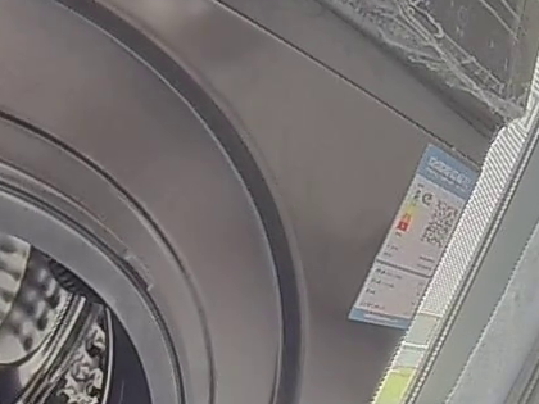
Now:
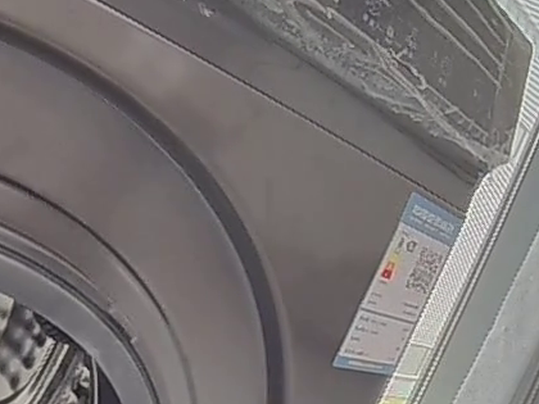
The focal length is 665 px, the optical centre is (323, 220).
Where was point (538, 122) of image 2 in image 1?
out of view
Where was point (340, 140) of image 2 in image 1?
[357, 88]
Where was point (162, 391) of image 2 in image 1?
[178, 342]
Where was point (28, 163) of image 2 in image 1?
[46, 106]
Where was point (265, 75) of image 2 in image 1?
[282, 20]
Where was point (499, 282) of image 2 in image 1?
[510, 250]
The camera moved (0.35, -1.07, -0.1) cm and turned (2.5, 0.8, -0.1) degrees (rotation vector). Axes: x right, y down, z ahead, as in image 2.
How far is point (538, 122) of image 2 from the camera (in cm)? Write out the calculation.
Same point in image 1: out of view, so can't triangulate
Depth ~ 205.3 cm
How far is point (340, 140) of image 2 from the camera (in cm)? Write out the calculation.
Same point in image 1: (357, 88)
Lens distortion: small
With the camera's turn undone = (357, 88) rotated by (-2.5, -0.8, 0.1) degrees = (348, 118)
Disparity in y = 118 - 140 = -22 px
Pixels from centre = 118 - 220 = -102 px
Depth = (focal length * move down - pixels from centre * move ahead) / disparity = (665 * (-1.07) - (-102) * (-0.1)) / (-22) = (-711.55 - 10.2) / (-22) = -721.75 / (-22) = 32.8 cm
